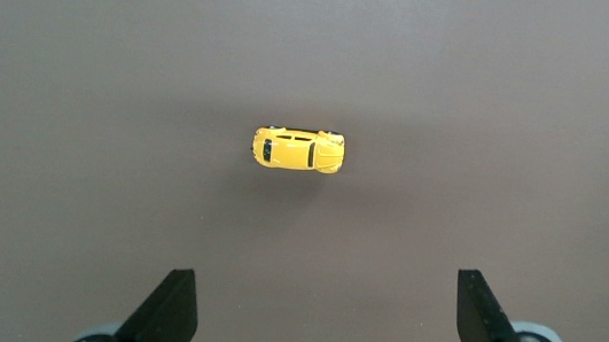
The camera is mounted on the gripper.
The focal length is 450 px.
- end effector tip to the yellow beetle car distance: 13.4 inches.
